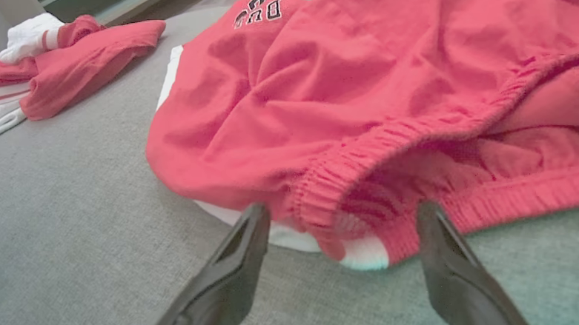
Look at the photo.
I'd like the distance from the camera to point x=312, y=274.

13.2 cm

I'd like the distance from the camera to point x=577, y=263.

9.6 cm

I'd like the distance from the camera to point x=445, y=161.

13.2 cm

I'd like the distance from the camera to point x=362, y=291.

11.9 cm

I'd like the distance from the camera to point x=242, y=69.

23.2 cm

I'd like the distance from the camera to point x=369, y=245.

12.4 cm

